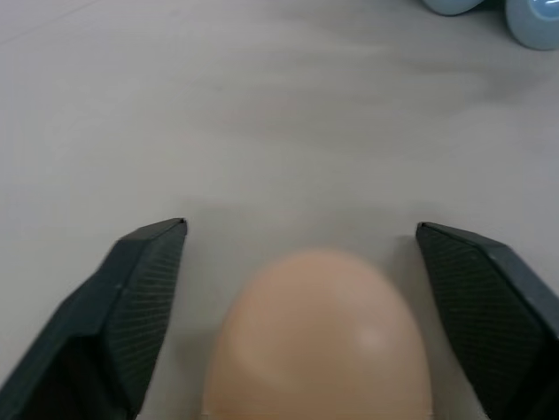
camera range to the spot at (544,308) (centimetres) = 5.8
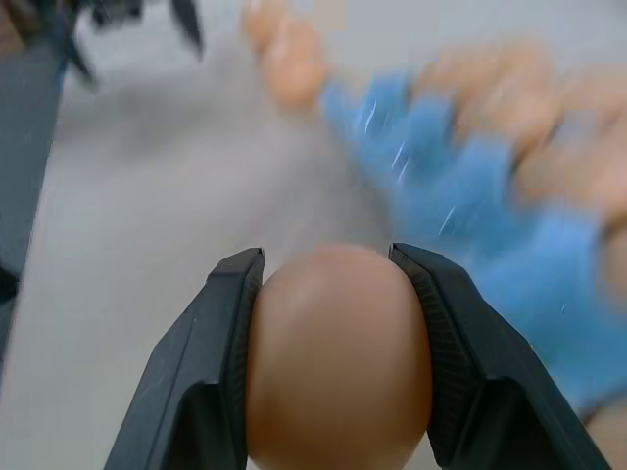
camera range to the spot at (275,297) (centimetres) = 7.4
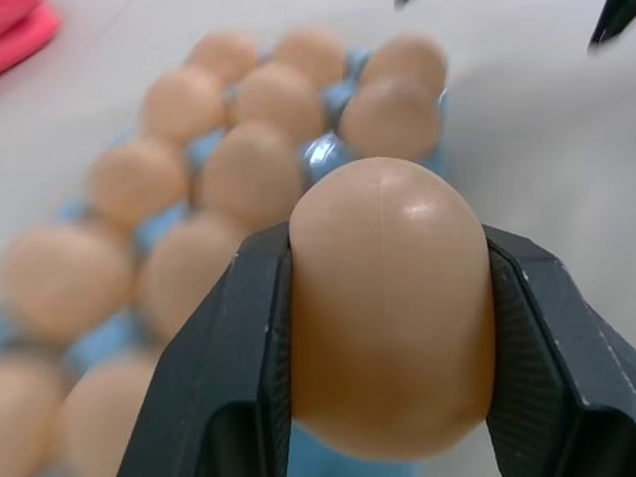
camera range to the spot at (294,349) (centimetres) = 8.6
